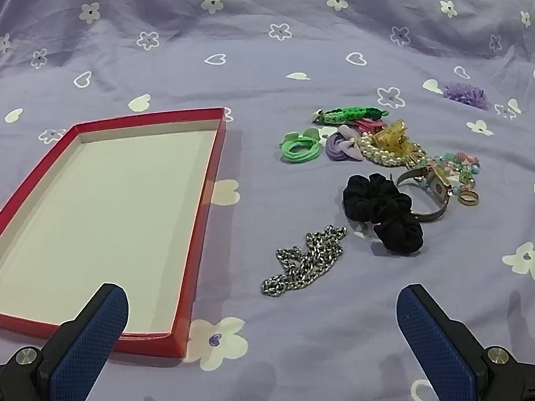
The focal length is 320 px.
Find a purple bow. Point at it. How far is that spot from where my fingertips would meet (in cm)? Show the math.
Where the fingertips would meet: pixel (262, 280), depth: about 13.1 cm
Purple bow: pixel (342, 144), depth: about 33.0 cm
Forward = object depth - fingertip depth = 33.0 - 13.1 = 19.9 cm
Right of the fingertips: about 8.5 cm
Down from the fingertips: about -8.8 cm
Straight-line distance = sqrt(forward^2 + right^2 + down^2) = sqrt(19.9^2 + 8.5^2 + (-8.8)^2) = 23.4 cm
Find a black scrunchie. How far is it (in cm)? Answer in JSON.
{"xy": [374, 199], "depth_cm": 24.5}
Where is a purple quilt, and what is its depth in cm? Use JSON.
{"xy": [93, 1], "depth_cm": 47.2}
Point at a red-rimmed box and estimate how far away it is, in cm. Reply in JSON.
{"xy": [116, 201], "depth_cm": 29.0}
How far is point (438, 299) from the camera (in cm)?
18.5
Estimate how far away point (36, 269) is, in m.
0.223
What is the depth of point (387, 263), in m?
0.219
